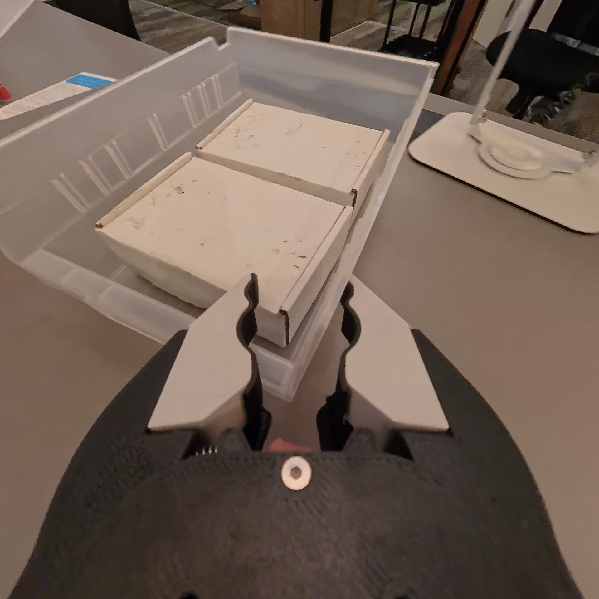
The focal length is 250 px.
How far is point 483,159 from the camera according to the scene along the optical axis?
1.029 feet

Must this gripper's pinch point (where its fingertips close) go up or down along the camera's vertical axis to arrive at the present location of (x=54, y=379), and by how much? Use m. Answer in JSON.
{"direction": "down", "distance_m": 0.071}

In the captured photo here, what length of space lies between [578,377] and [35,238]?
1.275 feet

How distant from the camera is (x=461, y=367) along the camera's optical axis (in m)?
0.19

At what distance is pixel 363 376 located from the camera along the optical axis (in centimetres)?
7.4

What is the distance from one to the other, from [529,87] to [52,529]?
203.3 centimetres

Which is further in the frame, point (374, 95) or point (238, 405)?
point (374, 95)

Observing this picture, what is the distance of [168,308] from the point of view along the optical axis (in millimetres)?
149

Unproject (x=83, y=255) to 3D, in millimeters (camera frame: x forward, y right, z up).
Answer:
(192, -165, 33)

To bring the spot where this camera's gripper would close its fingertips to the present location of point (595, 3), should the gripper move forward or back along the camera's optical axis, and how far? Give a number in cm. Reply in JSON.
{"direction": "forward", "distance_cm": 105.6}

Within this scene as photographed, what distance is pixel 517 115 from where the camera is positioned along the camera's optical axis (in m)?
1.44

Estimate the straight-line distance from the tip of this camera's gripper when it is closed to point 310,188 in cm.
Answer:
8.9

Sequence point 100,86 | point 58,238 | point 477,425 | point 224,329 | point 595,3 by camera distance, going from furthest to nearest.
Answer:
1. point 595,3
2. point 100,86
3. point 58,238
4. point 224,329
5. point 477,425

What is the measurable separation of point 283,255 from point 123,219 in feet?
0.39

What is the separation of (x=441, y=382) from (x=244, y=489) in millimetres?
59

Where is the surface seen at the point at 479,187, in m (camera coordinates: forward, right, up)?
(0.290, 0.208, 0.129)

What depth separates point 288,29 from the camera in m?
2.51

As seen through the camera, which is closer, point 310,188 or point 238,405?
point 238,405

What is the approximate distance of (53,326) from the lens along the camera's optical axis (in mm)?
196

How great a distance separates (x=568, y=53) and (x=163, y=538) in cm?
213.6

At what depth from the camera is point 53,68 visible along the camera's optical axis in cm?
63.3

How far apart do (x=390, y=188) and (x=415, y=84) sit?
94 mm

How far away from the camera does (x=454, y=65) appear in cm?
177.0

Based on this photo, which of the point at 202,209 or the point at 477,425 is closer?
the point at 477,425

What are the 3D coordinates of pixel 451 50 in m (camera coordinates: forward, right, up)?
(1.720, 1.039, 1.705)

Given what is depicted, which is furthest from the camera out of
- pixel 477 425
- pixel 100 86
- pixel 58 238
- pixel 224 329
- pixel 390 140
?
pixel 100 86

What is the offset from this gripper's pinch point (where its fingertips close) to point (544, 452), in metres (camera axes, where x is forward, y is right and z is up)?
(0.007, 0.155, -0.112)
